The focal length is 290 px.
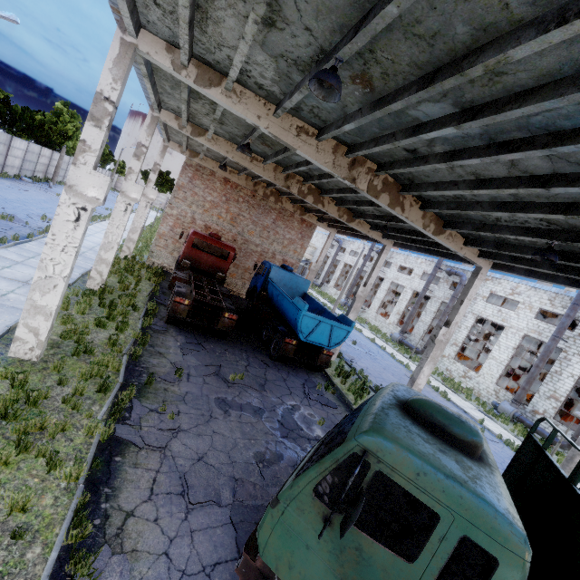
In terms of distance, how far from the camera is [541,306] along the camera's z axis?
2484 centimetres

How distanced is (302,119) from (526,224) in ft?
21.3

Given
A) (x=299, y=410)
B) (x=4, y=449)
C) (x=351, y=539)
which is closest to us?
(x=351, y=539)

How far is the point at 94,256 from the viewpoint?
54.5ft

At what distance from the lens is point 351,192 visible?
11.8 metres

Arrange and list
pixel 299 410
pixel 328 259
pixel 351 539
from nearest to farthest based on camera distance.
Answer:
pixel 351 539 → pixel 299 410 → pixel 328 259

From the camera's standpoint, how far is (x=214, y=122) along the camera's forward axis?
386 inches

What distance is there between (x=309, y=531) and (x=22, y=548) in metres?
3.92

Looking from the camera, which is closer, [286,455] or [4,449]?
[4,449]

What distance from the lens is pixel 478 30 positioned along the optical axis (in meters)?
3.37

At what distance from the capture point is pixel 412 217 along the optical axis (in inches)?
378

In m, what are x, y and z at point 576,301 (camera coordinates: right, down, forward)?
(21.70, 0.86, 21.94)

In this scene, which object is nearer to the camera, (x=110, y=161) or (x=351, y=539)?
(x=351, y=539)

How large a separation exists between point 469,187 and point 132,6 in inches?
307

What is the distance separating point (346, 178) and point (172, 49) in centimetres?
513

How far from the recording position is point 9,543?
3.91m

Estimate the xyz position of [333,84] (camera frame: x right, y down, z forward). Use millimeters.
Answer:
(613, -2925, 4133)

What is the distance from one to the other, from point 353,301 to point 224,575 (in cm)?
1408

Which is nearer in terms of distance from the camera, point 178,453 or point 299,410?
point 178,453

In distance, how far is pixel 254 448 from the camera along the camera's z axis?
7656 millimetres

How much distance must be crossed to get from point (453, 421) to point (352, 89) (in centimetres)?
584

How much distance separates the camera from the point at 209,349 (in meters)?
11.8

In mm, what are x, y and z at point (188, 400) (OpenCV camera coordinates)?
(-2905, 3165, 8336)
